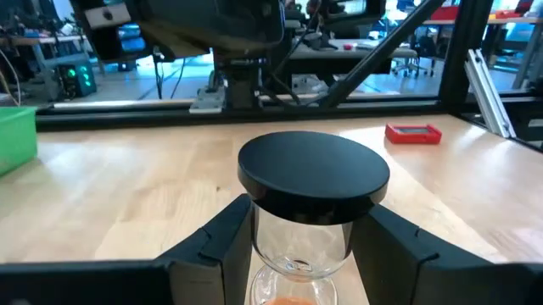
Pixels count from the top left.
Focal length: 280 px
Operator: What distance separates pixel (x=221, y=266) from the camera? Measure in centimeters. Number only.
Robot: 6
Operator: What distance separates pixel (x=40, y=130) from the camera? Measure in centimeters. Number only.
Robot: 40
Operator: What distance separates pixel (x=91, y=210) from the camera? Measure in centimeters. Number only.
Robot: 23
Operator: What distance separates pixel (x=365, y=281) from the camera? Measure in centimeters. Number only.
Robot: 9
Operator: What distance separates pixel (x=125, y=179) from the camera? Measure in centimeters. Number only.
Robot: 28
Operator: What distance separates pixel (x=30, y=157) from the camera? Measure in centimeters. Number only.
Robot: 32
